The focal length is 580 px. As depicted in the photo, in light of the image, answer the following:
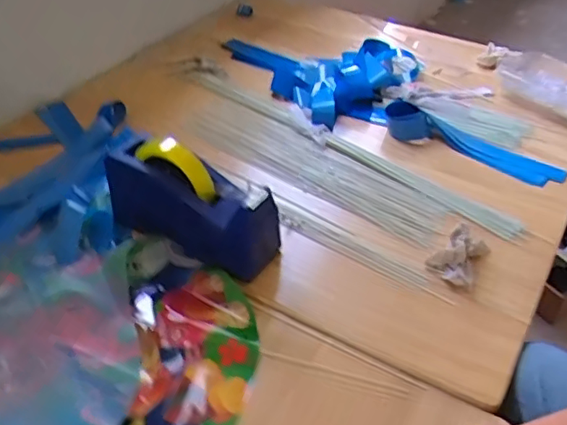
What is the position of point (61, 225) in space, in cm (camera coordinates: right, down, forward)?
(-25.7, 1.6, 68.4)

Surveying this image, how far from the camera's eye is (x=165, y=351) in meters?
0.574

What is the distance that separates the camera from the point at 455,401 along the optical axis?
52.7 centimetres

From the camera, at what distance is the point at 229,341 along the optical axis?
0.581 meters

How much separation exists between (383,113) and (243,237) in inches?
14.55

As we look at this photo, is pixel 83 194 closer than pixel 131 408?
No

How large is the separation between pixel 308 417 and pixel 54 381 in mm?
231

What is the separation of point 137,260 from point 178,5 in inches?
36.77

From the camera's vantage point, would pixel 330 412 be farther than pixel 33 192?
No

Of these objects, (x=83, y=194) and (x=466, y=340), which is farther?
(x=83, y=194)

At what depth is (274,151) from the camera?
0.834 m

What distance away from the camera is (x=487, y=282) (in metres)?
0.632

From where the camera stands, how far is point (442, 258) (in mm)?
650

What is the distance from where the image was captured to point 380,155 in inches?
32.02

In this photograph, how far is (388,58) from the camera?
39.63 inches

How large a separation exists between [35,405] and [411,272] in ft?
1.306

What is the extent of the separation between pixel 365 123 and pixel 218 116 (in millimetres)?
228

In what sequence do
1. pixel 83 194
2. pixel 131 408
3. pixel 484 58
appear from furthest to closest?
pixel 484 58 → pixel 83 194 → pixel 131 408

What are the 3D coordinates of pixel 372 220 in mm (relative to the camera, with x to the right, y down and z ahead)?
(111, 9, 716)

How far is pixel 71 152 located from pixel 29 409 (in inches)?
15.64

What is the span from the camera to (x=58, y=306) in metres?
0.592

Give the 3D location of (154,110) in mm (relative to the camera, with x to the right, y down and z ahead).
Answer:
(-199, -157, 904)

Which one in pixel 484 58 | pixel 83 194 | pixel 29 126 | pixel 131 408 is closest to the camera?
pixel 131 408
